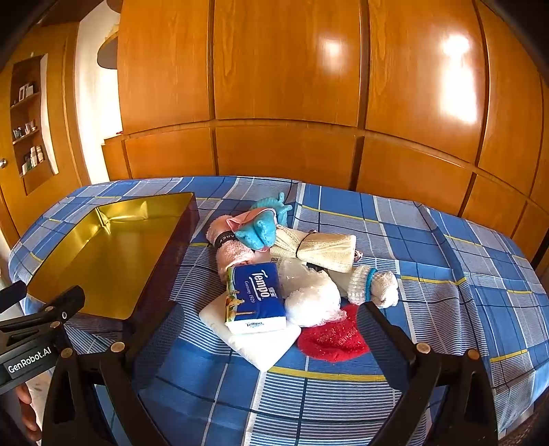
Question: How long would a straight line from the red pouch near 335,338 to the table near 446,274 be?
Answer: 26.4 cm.

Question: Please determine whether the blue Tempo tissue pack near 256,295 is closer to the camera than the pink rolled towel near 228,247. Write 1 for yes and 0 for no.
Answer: 1

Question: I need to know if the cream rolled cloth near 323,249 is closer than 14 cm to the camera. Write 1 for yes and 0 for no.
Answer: 0

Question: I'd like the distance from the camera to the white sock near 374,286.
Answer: 19.9 cm.

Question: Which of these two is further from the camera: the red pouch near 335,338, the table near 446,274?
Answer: The table.

